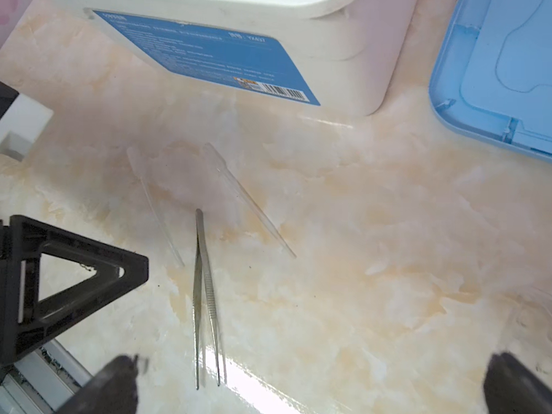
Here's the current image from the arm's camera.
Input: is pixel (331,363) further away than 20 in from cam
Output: Nope.
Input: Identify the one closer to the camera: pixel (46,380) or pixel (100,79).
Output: pixel (46,380)
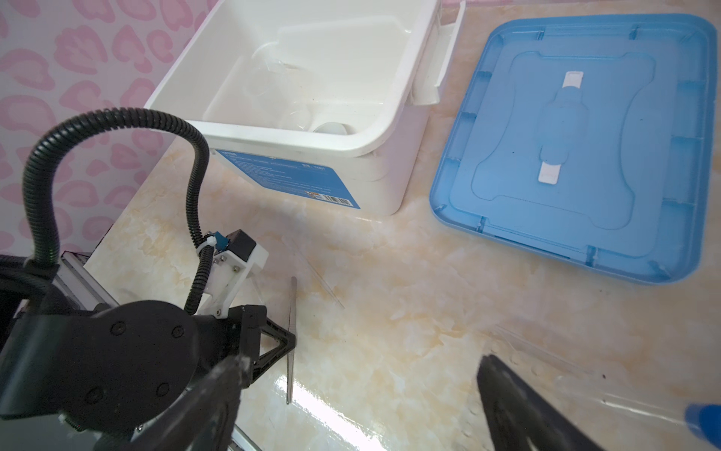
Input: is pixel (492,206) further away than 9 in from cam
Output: Yep.
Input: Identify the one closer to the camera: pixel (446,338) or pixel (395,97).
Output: pixel (395,97)
